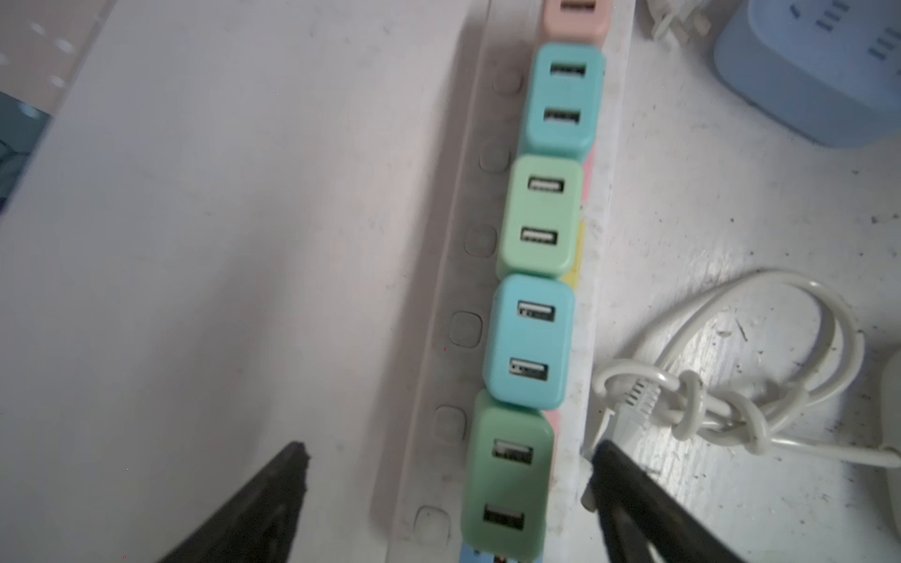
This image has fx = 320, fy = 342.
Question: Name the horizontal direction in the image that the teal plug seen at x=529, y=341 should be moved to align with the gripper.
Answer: Left.

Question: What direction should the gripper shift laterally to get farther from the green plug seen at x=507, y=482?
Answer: Left.

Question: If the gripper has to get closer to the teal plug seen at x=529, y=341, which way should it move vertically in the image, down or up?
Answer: Up.

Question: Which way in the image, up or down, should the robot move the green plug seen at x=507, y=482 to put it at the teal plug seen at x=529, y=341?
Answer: Up.

